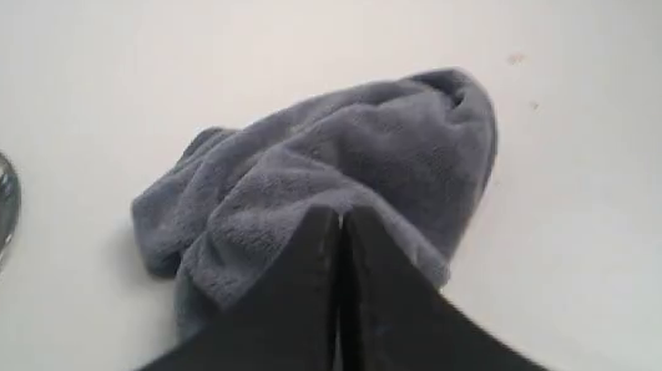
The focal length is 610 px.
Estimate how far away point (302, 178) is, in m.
0.38
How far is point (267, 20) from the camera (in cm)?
70.0
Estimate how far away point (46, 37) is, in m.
0.72
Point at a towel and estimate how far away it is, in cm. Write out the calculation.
Location: (345, 154)
Edge pixels: (136, 241), (493, 166)
Span in the image = sqrt((493 - 136)^2 + (241 - 166)^2) = 365 px
Actual span: about 26.8 cm
Distance from the camera = focal length * actual span / span in the image = 610 * 26.8 / 365 = 44.8 cm
